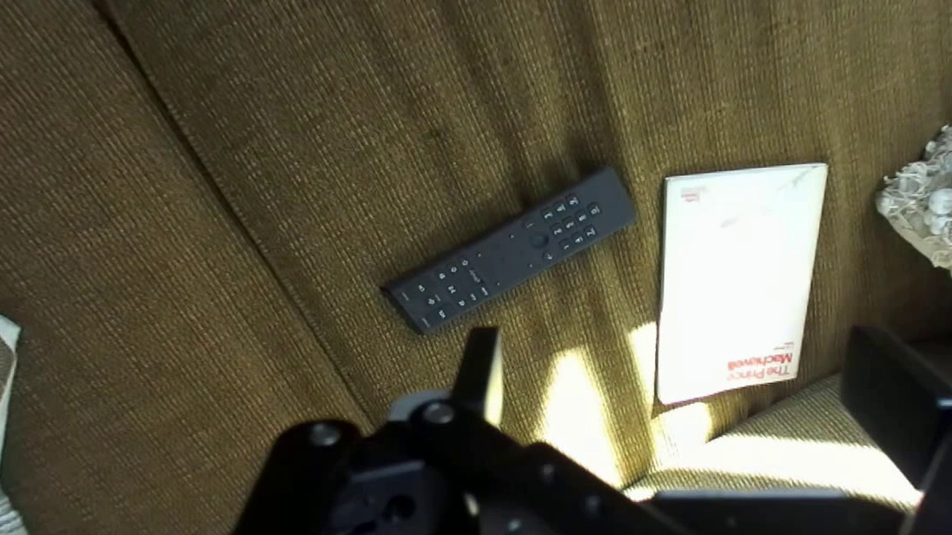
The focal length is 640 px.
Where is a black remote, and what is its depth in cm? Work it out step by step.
Pixel: (513, 252)
Edges: (400, 314), (627, 191)
Size in the image = √((627 - 400)² + (314 - 191)²) = 258 px
Physical size ≈ 17.3 cm
Distance = focal length × physical size / size in the image = 640 × 17.3 / 258 = 42.9 cm
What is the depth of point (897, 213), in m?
0.478
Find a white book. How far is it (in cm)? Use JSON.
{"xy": [739, 287], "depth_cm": 49.4}
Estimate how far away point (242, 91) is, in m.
0.367
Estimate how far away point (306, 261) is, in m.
0.415
